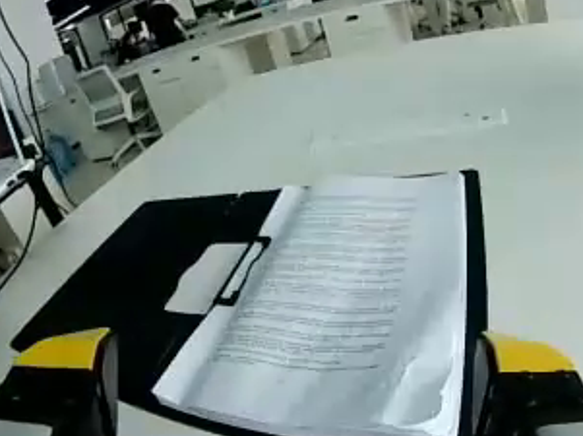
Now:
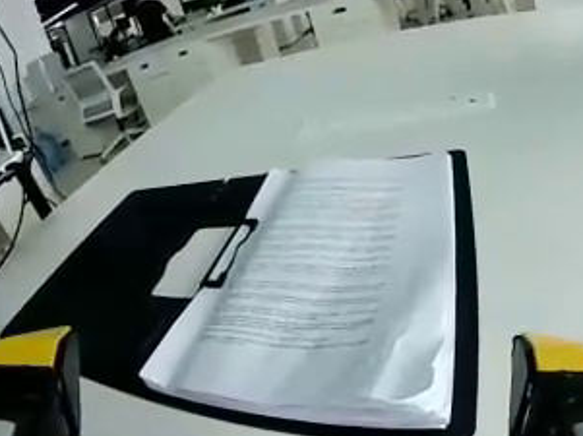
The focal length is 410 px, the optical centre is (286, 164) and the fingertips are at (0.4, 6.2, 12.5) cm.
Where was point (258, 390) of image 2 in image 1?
[270, 410]
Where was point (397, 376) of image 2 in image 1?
[406, 401]
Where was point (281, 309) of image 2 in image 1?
[293, 330]
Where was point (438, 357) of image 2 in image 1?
[447, 384]
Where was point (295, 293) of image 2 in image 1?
[307, 314]
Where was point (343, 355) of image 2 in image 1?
[354, 378]
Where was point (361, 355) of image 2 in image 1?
[372, 379]
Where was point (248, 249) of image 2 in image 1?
[261, 267]
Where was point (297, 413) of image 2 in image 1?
[308, 434]
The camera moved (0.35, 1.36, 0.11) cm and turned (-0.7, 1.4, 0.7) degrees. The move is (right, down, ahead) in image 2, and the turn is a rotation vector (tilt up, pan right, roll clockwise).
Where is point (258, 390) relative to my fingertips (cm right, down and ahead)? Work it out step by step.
Match in image 1: (270, 410)
Lens distortion: too large to triangulate
Estimated depth ≈ 22.9 cm
Right of the camera ≈ -1.7 cm
Down from the camera ≈ 14.2 cm
Offset = (right, down, depth) - fingertips = (-1.7, 14.2, 22.9) - (0.4, 6.2, 12.5) = (-2.1, 8.0, 10.4) cm
Between the fingers? no
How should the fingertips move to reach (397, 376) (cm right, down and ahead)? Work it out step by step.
Match in image 1: (406, 401)
Lens distortion: too large to triangulate
Estimated depth ≈ 20.0 cm
Right of the camera ≈ 6.2 cm
Down from the camera ≈ 11.8 cm
Offset = (right, down, depth) - fingertips = (6.2, 11.8, 20.0) - (0.4, 6.2, 12.5) = (5.8, 5.6, 7.5) cm
Between the fingers? no
